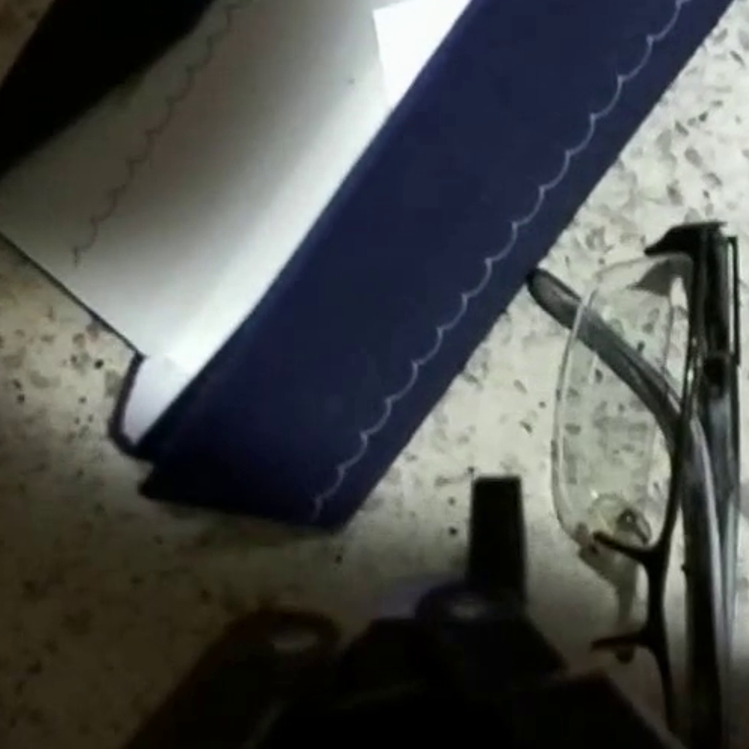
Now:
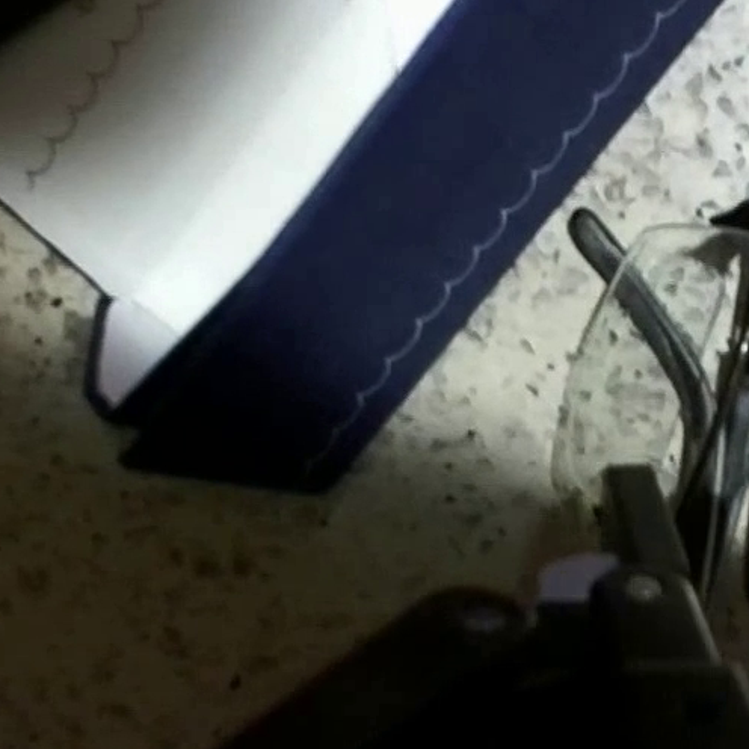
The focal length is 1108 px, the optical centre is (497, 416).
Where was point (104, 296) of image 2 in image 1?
[138, 355]
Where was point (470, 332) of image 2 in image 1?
[467, 375]
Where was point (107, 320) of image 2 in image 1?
[138, 375]
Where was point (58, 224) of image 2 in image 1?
[99, 293]
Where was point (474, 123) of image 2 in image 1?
[450, 179]
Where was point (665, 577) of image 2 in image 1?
on the gripper
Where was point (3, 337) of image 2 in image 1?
[52, 398]
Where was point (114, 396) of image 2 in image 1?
[134, 435]
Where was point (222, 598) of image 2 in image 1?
hidden
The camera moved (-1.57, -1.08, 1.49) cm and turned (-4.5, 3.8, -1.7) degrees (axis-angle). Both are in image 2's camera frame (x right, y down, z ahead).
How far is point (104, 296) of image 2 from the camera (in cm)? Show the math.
Same point in image 1: (138, 355)
Lens distortion: small
With the camera's turn undone = (138, 355) rotated by (4.5, -3.8, 1.7) degrees = (55, 252)
Shift in x = 55 - 104 = -49 px
Pixels from centre = 55 - 497 = -442 px
Depth = (focal length * move right - pixels from centre * move ahead) / shift = (1108 * (-1.57) - (-442) * 1.49) / (-49) = (-1739.56 - (-658.58)) / (-49) = -1080.98 / (-49) = 22.1 cm
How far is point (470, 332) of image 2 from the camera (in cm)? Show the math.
Same point in image 1: (467, 375)
Lens distortion: small
With the camera's turn undone = (467, 375) rotated by (4.5, -3.8, 1.7) degrees = (395, 285)
Shift in x = 395 - 470 = -75 px
Pixels from centre = 395 - 497 = -102 px
Depth = (focal length * move right - pixels from centre * move ahead) / shift = (1108 * (-1.57) - (-102) * 1.49) / (-75) = (-1739.56 - (-151.98)) / (-75) = -1587.58 / (-75) = 21.2 cm
